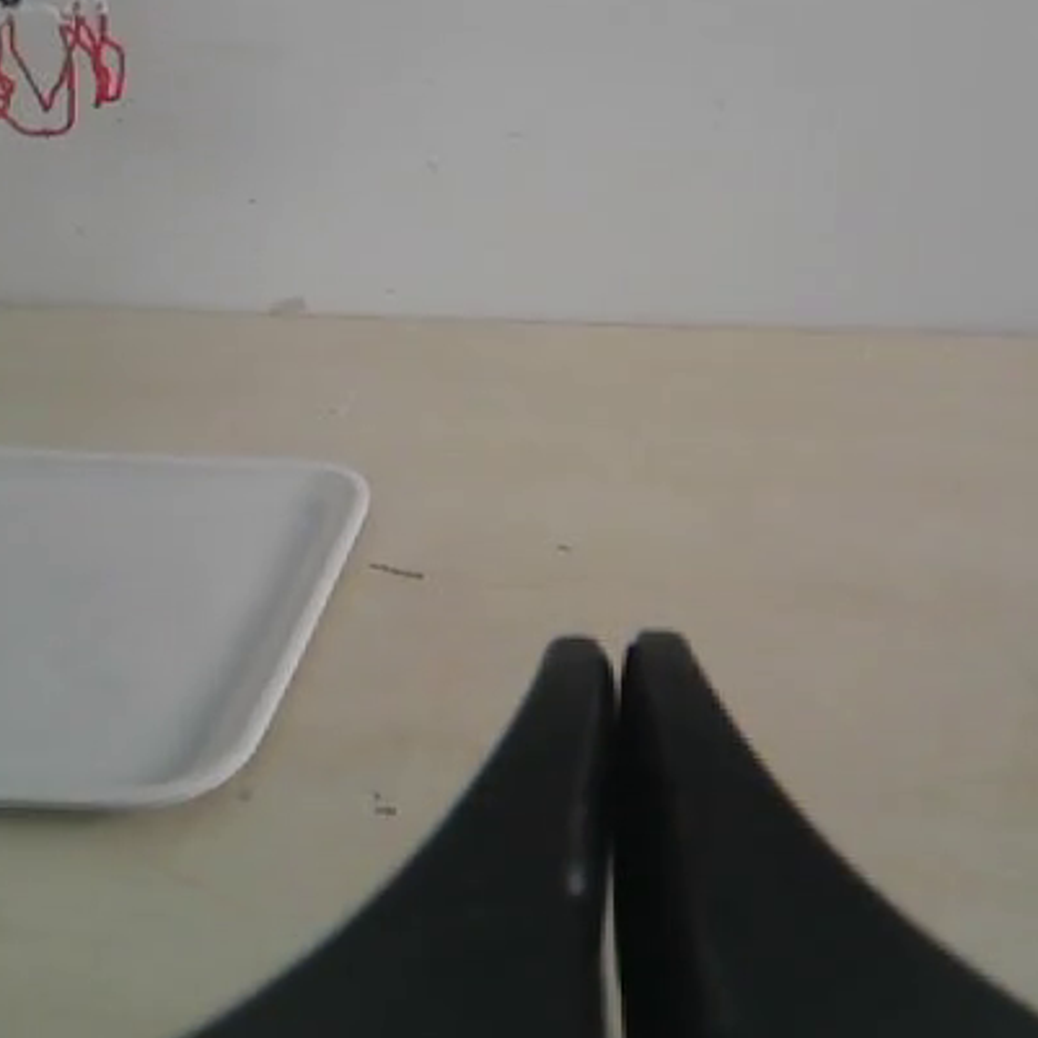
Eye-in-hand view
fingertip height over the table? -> 20.4 cm
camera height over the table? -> 28.7 cm
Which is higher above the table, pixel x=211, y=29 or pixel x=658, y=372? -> pixel x=211, y=29
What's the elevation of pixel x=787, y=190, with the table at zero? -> 8.0 cm
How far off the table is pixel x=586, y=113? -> 11.7 cm
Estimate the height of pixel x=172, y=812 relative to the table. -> 0.0 cm
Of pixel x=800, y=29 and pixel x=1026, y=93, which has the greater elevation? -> pixel x=800, y=29
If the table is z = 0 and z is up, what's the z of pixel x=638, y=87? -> 13.1 cm
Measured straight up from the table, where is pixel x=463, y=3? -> 17.0 cm
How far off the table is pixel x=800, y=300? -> 1.8 cm
